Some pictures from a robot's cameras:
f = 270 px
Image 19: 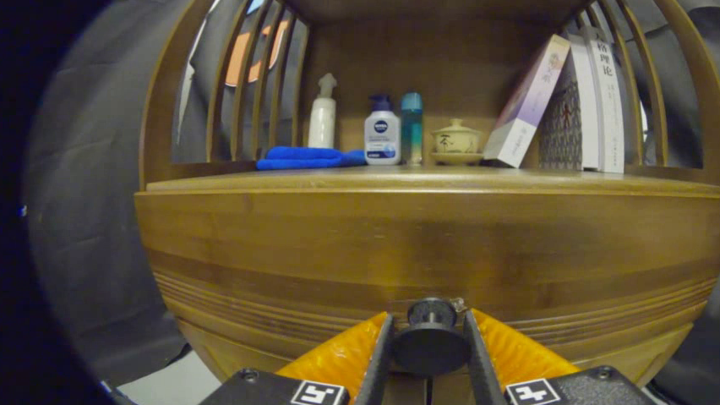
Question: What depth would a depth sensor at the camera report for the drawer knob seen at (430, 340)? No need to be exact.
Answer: Estimated at 10 centimetres.

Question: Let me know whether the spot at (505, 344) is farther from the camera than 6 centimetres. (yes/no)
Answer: yes

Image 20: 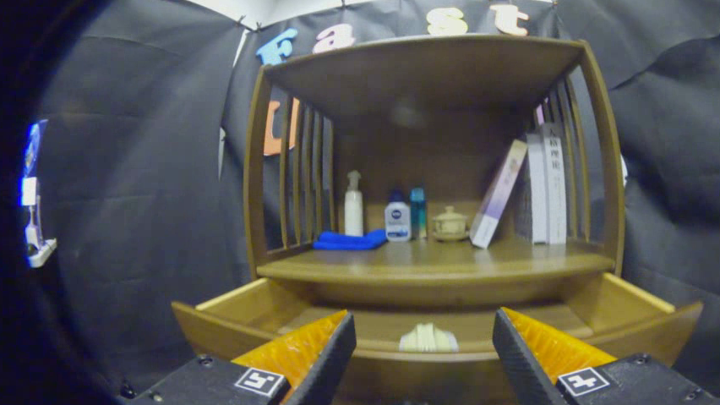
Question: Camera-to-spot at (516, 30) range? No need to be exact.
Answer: Looks like 90 centimetres.

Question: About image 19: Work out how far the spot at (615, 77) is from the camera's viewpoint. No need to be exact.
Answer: About 20 centimetres from the camera.

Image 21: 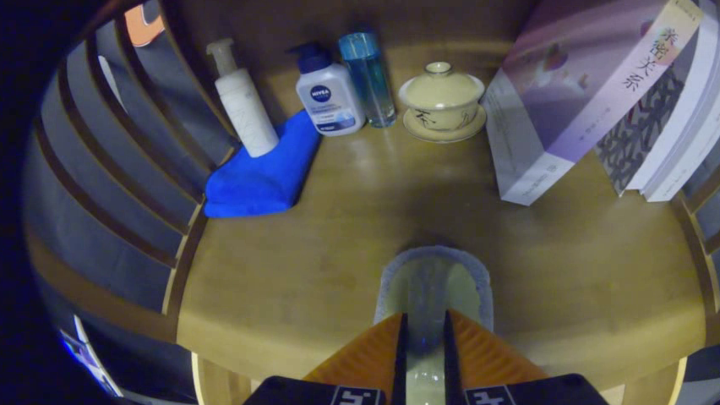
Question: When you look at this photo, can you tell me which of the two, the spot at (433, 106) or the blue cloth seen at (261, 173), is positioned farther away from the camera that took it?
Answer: That's the blue cloth seen at (261, 173).

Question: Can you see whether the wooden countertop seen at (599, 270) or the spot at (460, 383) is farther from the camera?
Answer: The wooden countertop seen at (599, 270) is more distant.

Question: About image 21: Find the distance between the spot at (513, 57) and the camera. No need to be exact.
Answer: Its depth is about 20 centimetres.

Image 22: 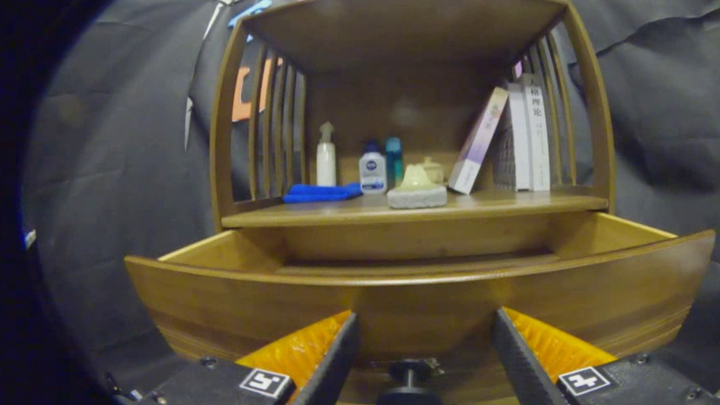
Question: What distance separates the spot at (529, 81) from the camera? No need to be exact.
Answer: Looks like 40 centimetres.

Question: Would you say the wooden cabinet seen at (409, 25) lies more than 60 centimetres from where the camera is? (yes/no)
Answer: no

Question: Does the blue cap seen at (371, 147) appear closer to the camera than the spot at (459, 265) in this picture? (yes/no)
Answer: no

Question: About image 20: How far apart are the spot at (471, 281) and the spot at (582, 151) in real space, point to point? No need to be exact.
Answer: Somewhere around 30 centimetres.

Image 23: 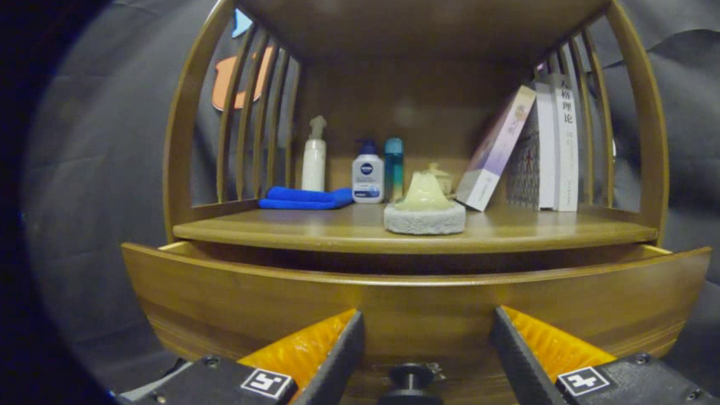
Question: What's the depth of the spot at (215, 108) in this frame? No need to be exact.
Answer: The camera is 94 centimetres from the spot at (215, 108).

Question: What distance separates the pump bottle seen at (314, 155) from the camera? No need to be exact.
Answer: 53 centimetres, roughly.

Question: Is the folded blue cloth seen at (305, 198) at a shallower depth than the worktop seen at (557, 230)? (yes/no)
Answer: no

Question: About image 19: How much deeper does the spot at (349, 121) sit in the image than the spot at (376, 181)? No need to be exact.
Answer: By about 36 centimetres.

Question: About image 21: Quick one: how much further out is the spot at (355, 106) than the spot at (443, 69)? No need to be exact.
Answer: It's 6 centimetres deeper.

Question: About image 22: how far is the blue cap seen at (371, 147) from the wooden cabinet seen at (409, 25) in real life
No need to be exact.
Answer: Around 32 centimetres, point to point.

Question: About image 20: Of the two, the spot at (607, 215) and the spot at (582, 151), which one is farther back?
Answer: The spot at (582, 151), it's more distant.

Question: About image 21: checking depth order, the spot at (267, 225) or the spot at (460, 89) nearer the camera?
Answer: The nearer one is the spot at (460, 89).

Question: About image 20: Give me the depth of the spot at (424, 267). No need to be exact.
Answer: Estimated at 38 centimetres.

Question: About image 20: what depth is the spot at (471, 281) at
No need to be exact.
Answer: Looks like 30 centimetres.

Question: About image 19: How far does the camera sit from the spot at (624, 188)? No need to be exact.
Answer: That's 10 centimetres.

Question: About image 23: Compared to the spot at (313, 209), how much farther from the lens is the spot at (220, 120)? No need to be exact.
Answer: The spot at (220, 120) is 52 centimetres farther back.

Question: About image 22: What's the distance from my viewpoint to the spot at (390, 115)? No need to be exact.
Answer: Estimated at 63 centimetres.

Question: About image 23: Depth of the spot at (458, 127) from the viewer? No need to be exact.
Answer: Close to 52 centimetres.

